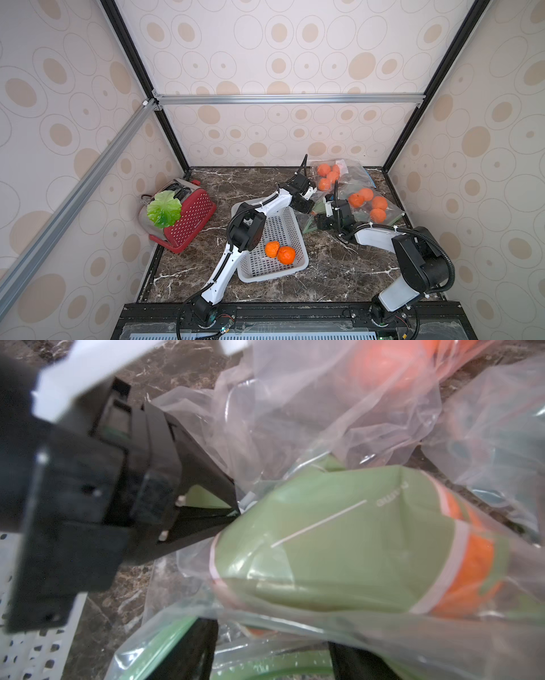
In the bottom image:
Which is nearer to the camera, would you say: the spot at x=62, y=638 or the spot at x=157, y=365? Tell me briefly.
Should be the spot at x=62, y=638.
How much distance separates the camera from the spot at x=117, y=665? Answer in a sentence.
I'd estimate 14.2 centimetres.
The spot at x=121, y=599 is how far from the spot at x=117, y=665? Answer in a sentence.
It comes to 4.5 centimetres.
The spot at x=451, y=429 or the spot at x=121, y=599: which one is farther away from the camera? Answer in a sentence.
The more distant is the spot at x=121, y=599.
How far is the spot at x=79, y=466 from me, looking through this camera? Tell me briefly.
4.4 centimetres.
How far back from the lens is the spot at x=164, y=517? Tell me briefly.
Somewhere near 6.3 centimetres.
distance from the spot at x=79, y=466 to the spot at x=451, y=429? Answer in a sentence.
That's roughly 19.1 centimetres.
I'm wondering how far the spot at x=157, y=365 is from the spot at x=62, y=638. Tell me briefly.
About 30.4 centimetres apart.
